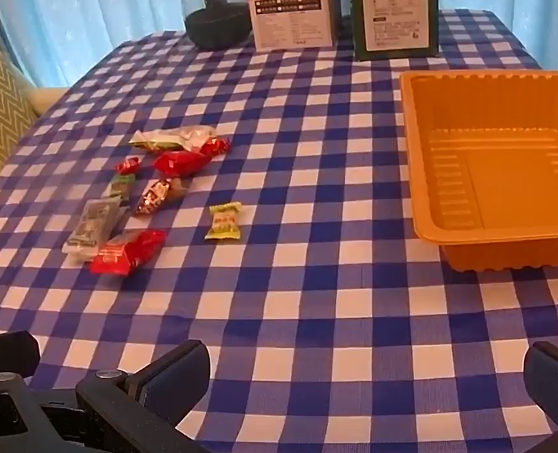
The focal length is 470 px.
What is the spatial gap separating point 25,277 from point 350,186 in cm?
35.1

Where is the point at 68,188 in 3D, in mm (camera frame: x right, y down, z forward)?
(-267, -47, 565)

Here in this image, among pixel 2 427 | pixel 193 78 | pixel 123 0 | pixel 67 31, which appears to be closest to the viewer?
pixel 2 427

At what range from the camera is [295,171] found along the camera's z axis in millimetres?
504

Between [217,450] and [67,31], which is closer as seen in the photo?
[217,450]

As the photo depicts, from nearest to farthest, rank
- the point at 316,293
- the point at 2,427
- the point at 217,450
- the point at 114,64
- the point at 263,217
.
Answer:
1. the point at 2,427
2. the point at 217,450
3. the point at 316,293
4. the point at 263,217
5. the point at 114,64

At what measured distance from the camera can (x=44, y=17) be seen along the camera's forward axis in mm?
1344

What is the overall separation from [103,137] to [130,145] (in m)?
0.10

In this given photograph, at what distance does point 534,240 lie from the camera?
294mm

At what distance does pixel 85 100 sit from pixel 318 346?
2.073 ft

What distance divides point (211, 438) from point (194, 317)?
0.11 m

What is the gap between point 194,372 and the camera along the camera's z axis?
121 mm

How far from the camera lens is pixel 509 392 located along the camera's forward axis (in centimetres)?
27.5

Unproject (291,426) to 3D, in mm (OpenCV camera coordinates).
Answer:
(5, 127, 291)

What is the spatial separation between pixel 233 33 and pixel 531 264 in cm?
66.4

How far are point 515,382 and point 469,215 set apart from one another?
0.565 ft

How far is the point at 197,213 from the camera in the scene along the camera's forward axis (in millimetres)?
478

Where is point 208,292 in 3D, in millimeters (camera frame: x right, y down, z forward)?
(-60, 54, 398)

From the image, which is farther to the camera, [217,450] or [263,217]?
[263,217]

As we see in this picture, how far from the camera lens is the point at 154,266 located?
43.3 cm

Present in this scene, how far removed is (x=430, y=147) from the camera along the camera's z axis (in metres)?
0.49

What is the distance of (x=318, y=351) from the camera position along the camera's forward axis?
13.18 inches

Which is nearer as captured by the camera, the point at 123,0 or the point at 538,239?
the point at 538,239
